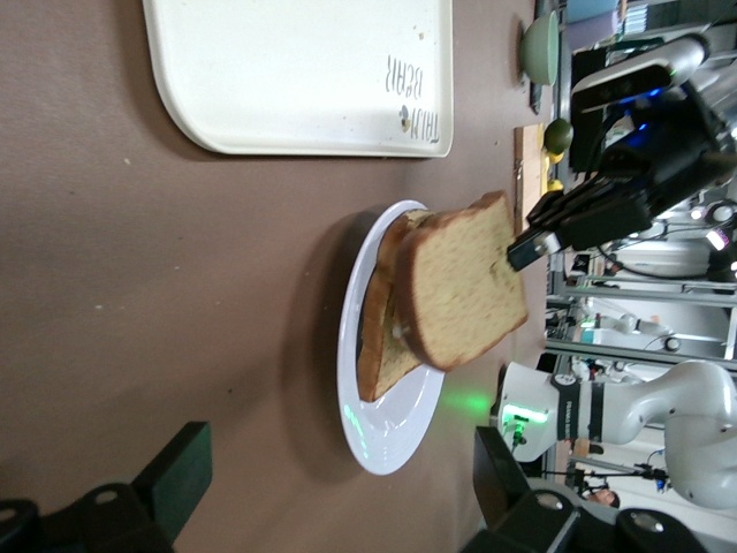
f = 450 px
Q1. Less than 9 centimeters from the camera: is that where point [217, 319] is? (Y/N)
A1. N.

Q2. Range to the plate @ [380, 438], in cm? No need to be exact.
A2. Around 35 centimeters.

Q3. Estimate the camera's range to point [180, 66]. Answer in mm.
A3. Around 197 millimeters.

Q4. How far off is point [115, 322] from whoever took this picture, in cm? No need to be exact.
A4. Around 18 centimeters.

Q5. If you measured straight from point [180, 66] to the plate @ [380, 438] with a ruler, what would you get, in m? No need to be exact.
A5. Around 0.28 meters.

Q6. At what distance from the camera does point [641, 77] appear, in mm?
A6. Around 318 millimeters.

